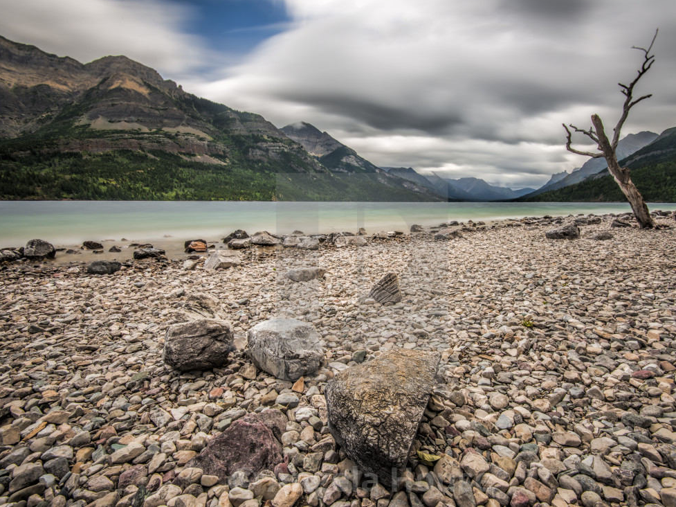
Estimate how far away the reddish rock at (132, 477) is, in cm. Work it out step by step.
Opposite edges: (118, 478), (147, 473)
Actual size ≈ 27.7 cm
Apparent size = √((147 − 118)² + (478 − 473)²) = 29 px
Focal length ≈ 300 px
Depth = focal length × actual size / apparent size = 300 × 27.7 / 29 = 286.6 cm
